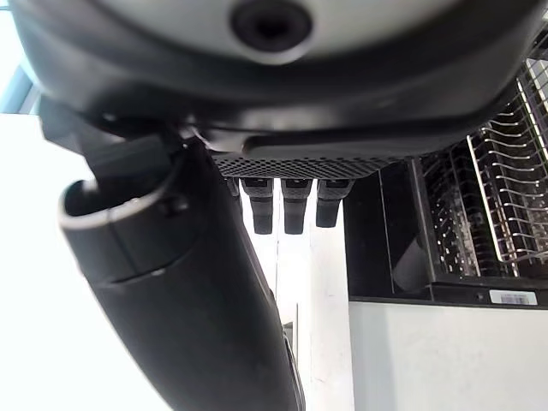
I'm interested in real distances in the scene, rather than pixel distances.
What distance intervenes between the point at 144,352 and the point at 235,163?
5.8 cm

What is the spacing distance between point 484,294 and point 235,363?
0.358 m

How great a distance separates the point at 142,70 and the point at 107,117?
0.014 meters

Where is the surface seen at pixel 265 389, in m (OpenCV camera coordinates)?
(-0.002, 0.051, 0.076)

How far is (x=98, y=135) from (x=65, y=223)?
0.018 m

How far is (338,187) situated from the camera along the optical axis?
0.422 ft

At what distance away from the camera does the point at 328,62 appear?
1.70 inches

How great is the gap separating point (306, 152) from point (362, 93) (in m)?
0.017

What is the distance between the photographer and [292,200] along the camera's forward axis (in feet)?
0.536

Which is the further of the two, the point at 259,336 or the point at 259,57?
the point at 259,336

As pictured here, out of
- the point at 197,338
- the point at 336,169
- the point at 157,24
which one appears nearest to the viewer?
the point at 157,24

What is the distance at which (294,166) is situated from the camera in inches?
3.42

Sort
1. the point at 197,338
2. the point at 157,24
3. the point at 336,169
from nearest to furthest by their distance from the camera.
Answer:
1. the point at 157,24
2. the point at 197,338
3. the point at 336,169

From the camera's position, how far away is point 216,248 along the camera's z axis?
0.060m

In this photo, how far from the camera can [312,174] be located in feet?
0.308

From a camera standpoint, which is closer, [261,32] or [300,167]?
[261,32]

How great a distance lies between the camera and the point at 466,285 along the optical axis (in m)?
0.305

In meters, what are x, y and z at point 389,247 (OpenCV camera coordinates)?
(0.143, 0.040, 0.316)

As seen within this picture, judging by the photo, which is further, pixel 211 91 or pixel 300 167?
pixel 300 167

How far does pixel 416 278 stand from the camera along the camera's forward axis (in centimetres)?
30.4

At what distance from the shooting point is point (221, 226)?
0.062 m

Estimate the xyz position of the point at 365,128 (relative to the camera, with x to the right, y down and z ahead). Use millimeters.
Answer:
(19, -18, 53)

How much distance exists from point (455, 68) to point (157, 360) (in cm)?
8.5
